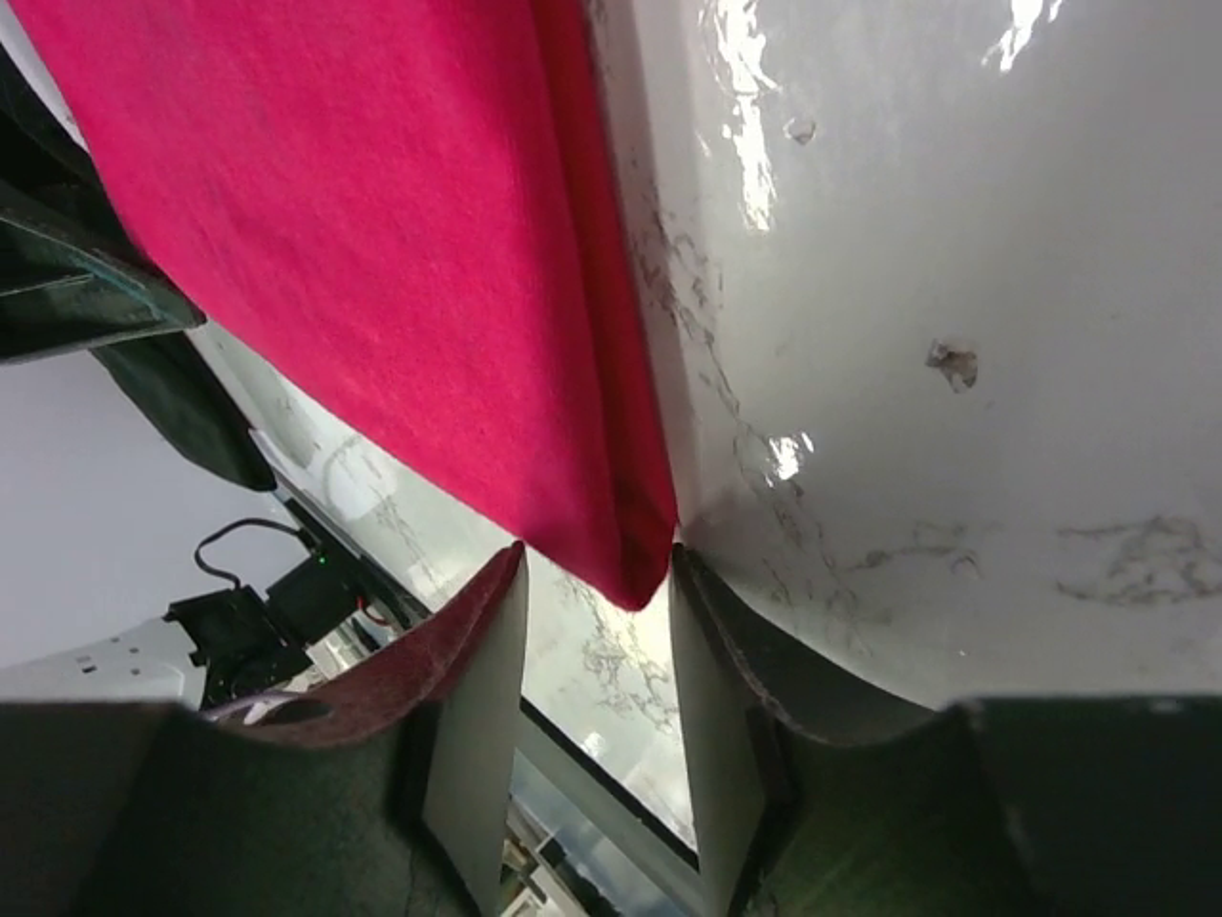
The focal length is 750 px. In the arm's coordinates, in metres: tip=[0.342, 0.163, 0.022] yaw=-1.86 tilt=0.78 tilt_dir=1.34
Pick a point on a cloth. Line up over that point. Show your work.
Cloth: at (371, 182)
Going straight down, the gripper lands at: (598, 564)
Gap right in the image ≈ -0.046 m
Gap up in the image ≈ 0.066 m
Image right, in the arm's axes = (cos(yaw), sin(yaw)) = (cos(-1.86), sin(-1.86)) = (-0.285, -0.958)
Image up, in the arm's axes = (-sin(yaw), cos(yaw)) = (0.958, -0.285)
Move = gap right × image right + gap up × image up = -0.046 × (-0.285, -0.958) + 0.066 × (0.958, -0.285) = (0.076, 0.025) m
New position = tip + move = (0.342, 0.163) + (0.076, 0.025) = (0.418, 0.188) m
Distance to move = √(0.076² + 0.025²) = 0.080 m
Lined up before the move (within 0.02 m)? 0.080 ≥ 0.02, so no
